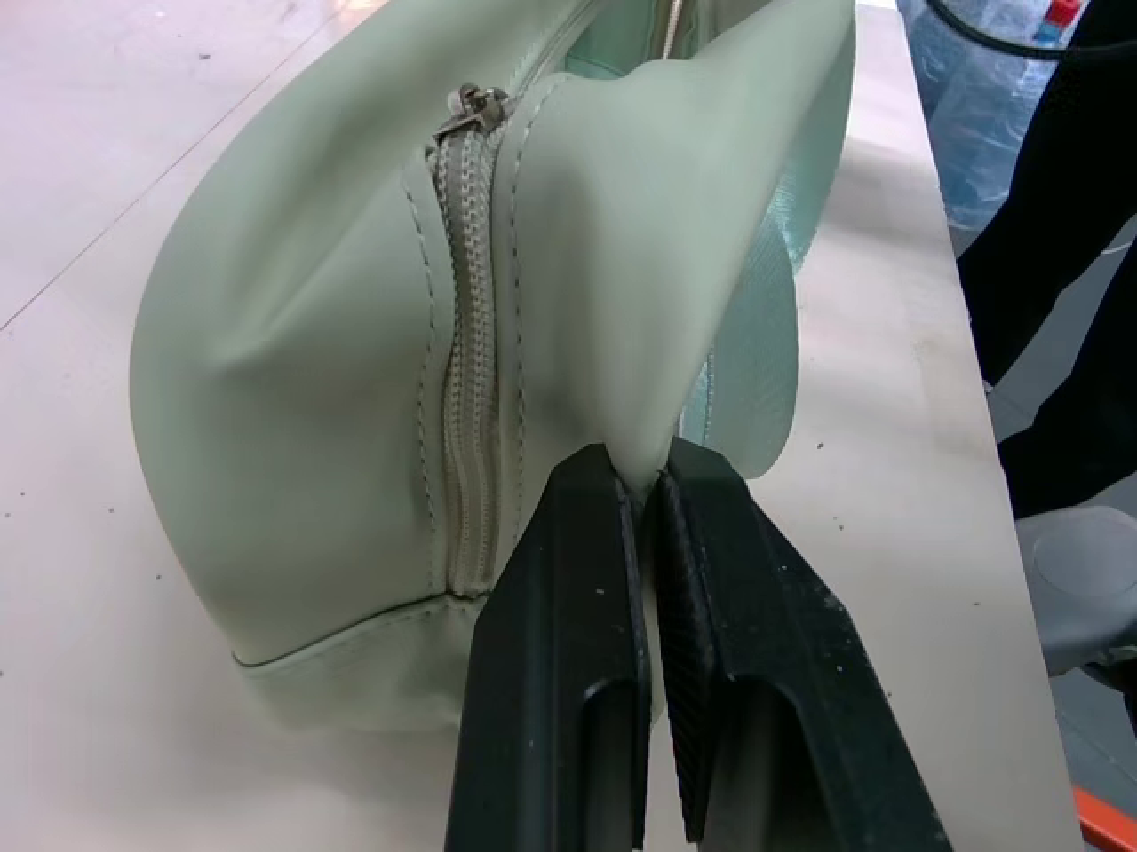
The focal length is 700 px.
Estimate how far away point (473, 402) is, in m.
0.099
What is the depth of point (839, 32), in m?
0.113
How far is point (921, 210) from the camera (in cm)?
37.5
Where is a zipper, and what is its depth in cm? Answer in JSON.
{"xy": [468, 142], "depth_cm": 9.2}
